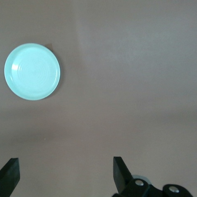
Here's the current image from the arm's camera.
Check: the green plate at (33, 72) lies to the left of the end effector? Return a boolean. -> True
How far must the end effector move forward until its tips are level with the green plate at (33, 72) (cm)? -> 39
